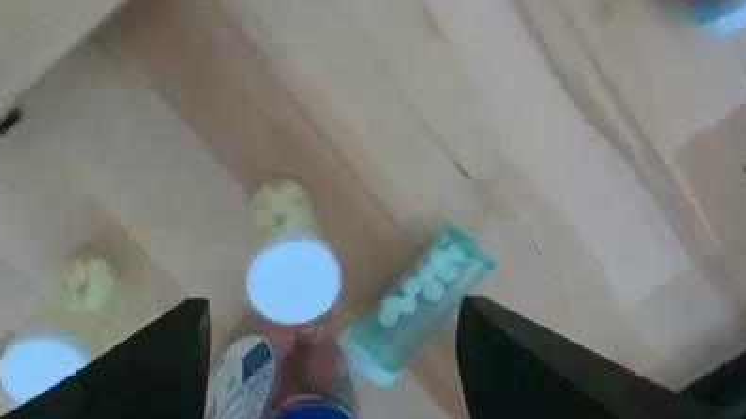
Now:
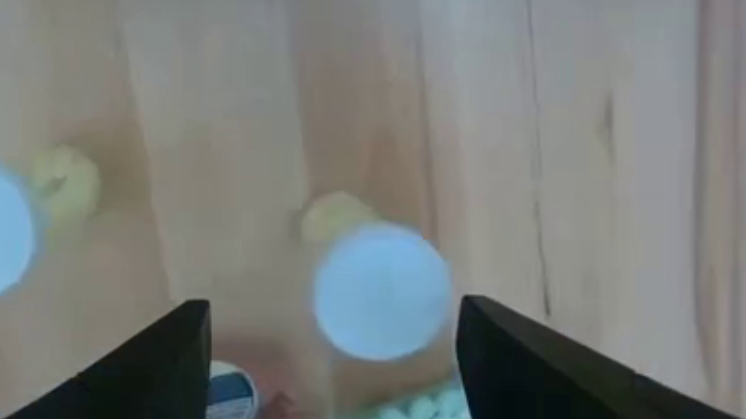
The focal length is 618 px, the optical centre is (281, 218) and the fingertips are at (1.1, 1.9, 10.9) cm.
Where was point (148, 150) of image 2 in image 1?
[126, 229]
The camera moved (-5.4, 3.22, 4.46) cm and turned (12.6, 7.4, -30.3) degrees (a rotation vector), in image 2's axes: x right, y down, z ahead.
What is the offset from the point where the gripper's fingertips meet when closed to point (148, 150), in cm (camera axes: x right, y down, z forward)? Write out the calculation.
In image 1: (126, 229)
Lens distortion: small
Without the rotation = (126, 229) rotated by (-12.6, -7.4, 30.3) degrees = (19, 258)
Shift in x = 19 - 148 = -129 px
Pixels from centre = 19 - 281 = -262 px
Depth = (focal length * move right - pixels from centre * move ahead) / shift = (618 * (-5.4) - (-262) * 4.46) / (-129) = (-3337.2 - (-1168.52)) / (-129) = -2168.68 / (-129) = 16.8 cm
Right of the camera = (x - centre x) * depth / focal length = (148 - 281) * 16.8 / 618 = -3.6 cm
Down from the camera = (y - centre y) * depth / focal length = (150 - 218) * 16.8 / 618 = -1.8 cm
Offset = (right, down, depth) - fingertips = (-3.6, -1.8, 16.8) - (1.1, 1.9, 10.9) = (-4.7, -3.7, 5.9) cm
Would the fingertips close on that exact spot? no
